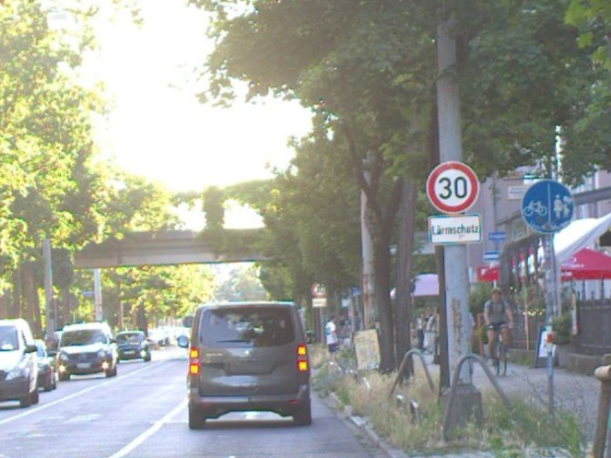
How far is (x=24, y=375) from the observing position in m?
66.8

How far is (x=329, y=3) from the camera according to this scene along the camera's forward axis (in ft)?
116

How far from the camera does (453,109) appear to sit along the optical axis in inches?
1532

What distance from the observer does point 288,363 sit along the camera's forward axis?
1833 inches

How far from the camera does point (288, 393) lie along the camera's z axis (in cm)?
4654
